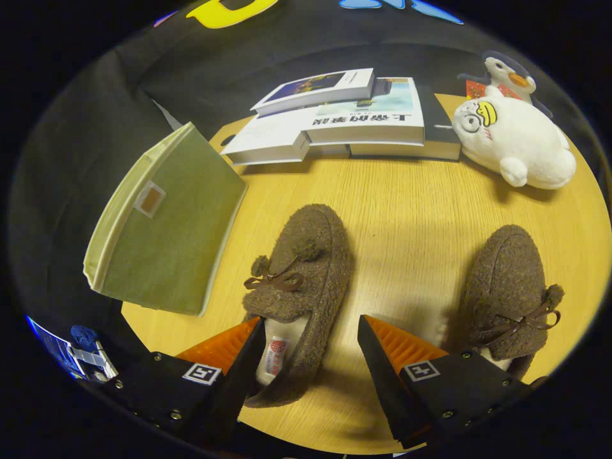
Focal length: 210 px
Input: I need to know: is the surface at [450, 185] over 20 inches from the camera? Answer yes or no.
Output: no
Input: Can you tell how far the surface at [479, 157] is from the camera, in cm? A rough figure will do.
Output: Looks like 18 centimeters.
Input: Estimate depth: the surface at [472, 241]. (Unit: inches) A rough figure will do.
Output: Roughly 7 inches from the viewpoint.
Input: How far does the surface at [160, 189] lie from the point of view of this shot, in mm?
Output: The depth is 203 millimeters.
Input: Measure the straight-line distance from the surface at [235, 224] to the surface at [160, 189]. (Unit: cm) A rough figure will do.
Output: Straight line: 15 centimeters.
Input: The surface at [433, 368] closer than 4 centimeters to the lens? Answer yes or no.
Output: no
